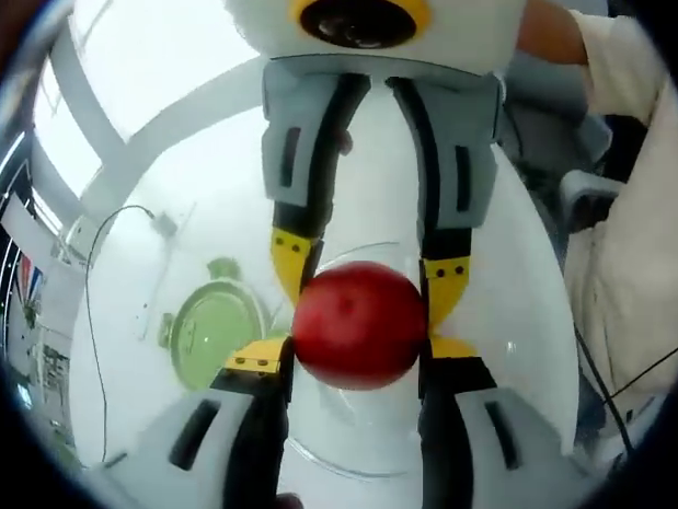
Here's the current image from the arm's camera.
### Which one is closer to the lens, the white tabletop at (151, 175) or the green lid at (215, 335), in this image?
The green lid is nearer the lens.

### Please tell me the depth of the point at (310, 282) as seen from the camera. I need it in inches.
Close to 4.8in.

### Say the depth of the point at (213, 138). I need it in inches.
The camera is 23.8in from the point at (213, 138).

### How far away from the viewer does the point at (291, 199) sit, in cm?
It's roughly 10.4cm from the lens.

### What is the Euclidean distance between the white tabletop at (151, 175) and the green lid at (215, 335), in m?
The distance is about 0.852m.

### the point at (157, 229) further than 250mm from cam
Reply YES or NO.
YES

